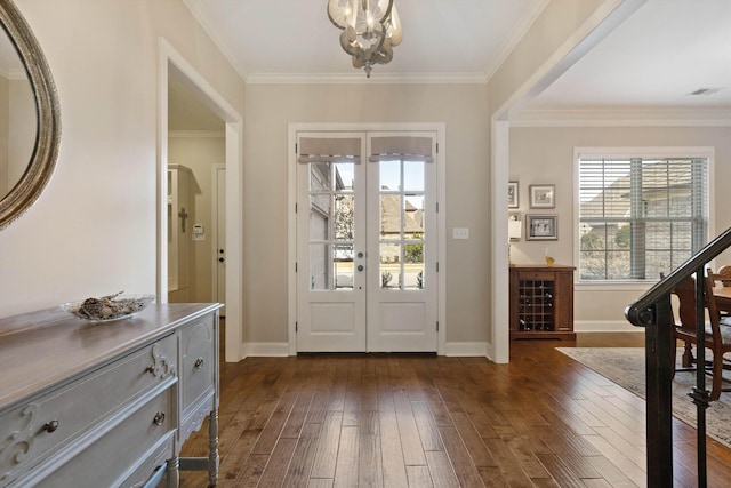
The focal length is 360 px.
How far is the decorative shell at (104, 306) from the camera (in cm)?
129.6
